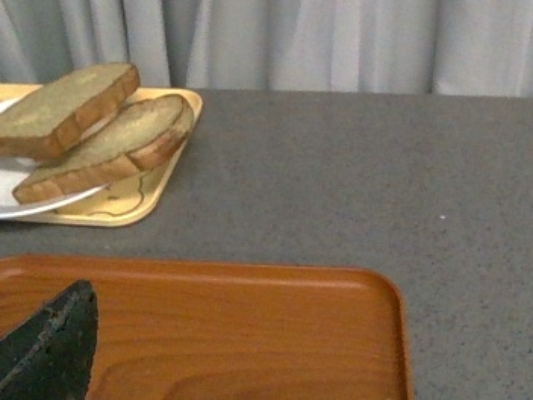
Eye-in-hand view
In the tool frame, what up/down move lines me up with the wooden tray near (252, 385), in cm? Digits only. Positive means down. 23
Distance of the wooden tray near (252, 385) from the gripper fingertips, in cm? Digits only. 29
